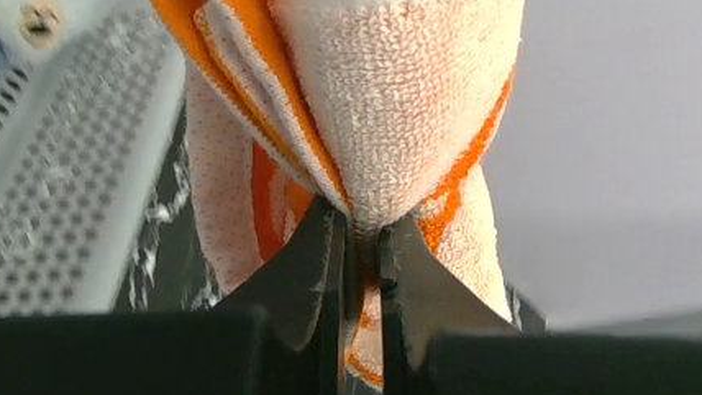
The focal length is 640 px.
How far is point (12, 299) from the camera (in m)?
0.32
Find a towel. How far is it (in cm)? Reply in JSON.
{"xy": [351, 54], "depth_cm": 10.7}
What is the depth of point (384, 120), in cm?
11.4
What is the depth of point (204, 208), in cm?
15.4
